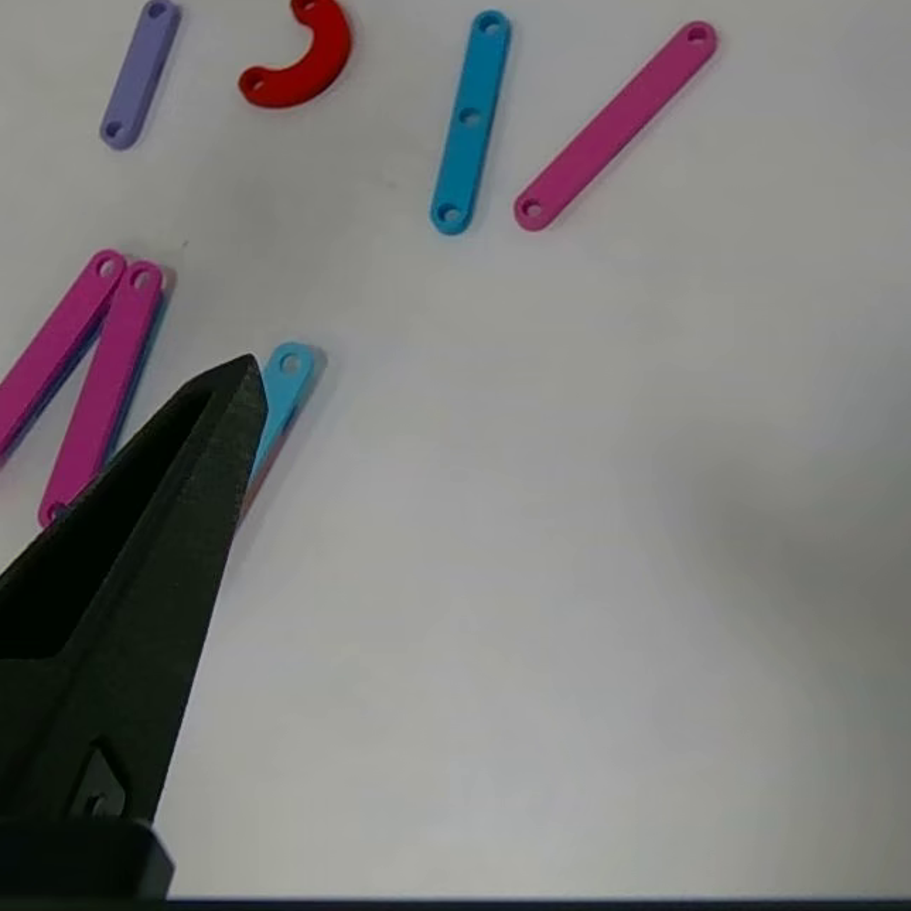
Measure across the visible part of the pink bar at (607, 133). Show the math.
Physical span ≈ 12.9 cm
Endpoints: (521, 223), (710, 27)
Span in the image = √((710 - 521)² + (223 - 27)²) = 272 px
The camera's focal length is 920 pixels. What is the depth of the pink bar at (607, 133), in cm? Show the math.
Distance = focal length × physical span / span in the image = 920 × 12.9 / 272 = 43.6 cm
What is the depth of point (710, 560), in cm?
35.9
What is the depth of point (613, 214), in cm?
41.0
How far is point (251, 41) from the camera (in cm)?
47.0
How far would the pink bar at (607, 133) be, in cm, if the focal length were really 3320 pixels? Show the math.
Distance = focal length × physical span / span in the image = 3320 × 12.9 / 272 = 157.5 cm
